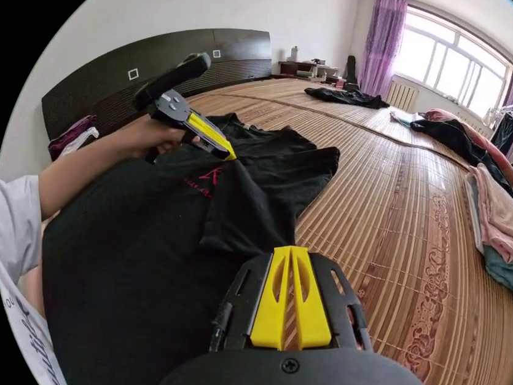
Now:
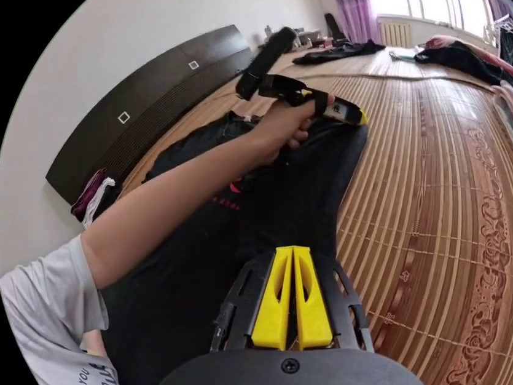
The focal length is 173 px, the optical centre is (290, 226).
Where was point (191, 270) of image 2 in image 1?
[163, 248]
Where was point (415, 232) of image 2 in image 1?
[373, 263]
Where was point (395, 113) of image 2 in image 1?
[379, 167]
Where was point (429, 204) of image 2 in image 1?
[387, 244]
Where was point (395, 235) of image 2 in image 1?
[357, 262]
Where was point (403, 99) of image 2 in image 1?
[388, 158]
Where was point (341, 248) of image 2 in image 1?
hidden
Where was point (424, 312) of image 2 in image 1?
[374, 322]
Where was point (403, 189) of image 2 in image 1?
[370, 228]
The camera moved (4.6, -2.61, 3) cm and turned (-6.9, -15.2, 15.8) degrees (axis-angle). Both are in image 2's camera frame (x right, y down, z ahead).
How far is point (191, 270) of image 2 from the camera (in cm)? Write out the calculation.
Match in image 1: (163, 248)
Lens distortion: too large to triangulate
Depth ≈ 28.2 cm
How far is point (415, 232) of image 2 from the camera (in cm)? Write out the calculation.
Match in image 1: (373, 263)
Lens distortion: too large to triangulate
Depth ≈ 18.8 cm
